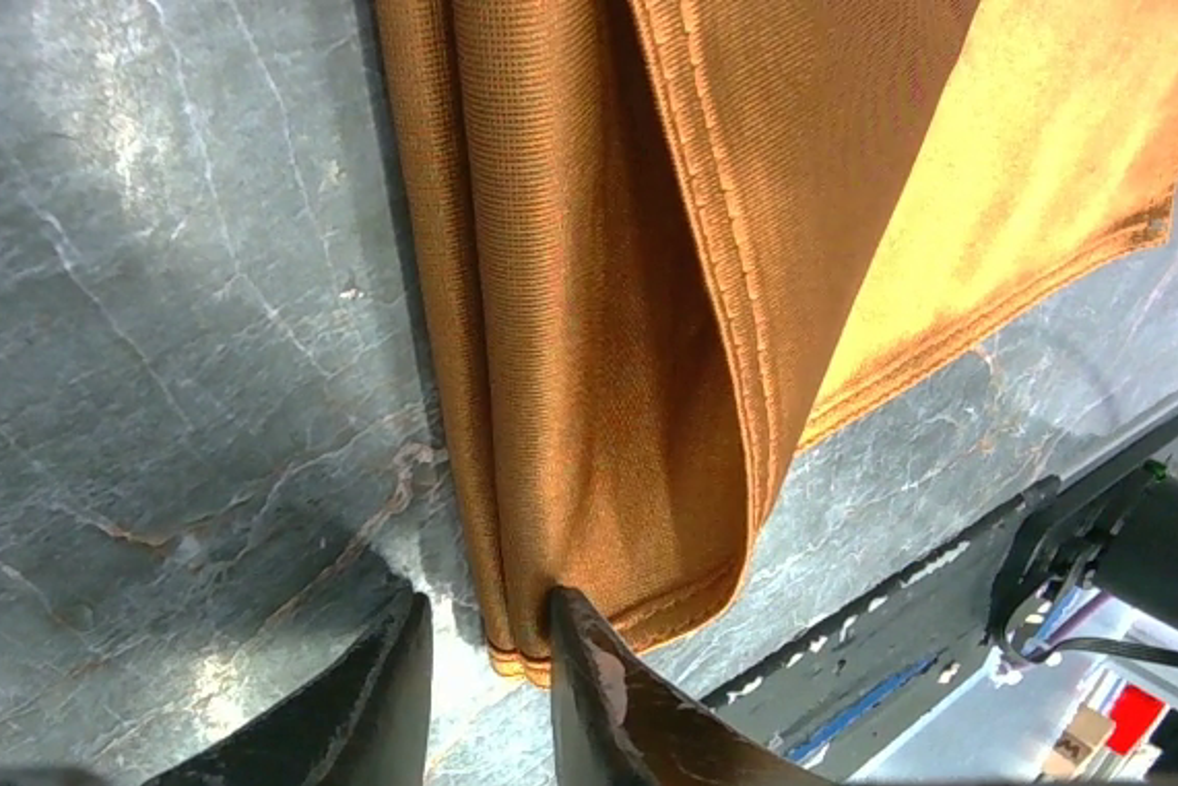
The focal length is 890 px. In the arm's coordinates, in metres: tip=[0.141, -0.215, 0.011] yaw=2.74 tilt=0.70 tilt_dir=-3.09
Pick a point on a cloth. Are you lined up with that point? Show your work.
Cloth: at (751, 197)
Spot straight below the gripper: (480, 606)
Error right in the picture ≈ 0.037 m
Error up in the picture ≈ 0.064 m
Picture right, in the arm's axes = (cos(yaw), sin(yaw)) = (cos(2.74), sin(2.74)) = (-0.920, 0.391)
Picture up, in the arm's axes = (-sin(yaw), cos(yaw)) = (-0.391, -0.920)
Move = error right × picture right + error up × picture up = 0.037 × (-0.920, 0.391) + 0.064 × (-0.391, -0.920) = (-0.059, -0.044) m
New position = tip + move = (0.141, -0.215) + (-0.059, -0.044) = (0.082, -0.259) m
Distance to move = √((-0.059)² + (-0.044)²) = 0.074 m
Lined up (within 0.02 m)? 0.074 ≥ 0.02, so no
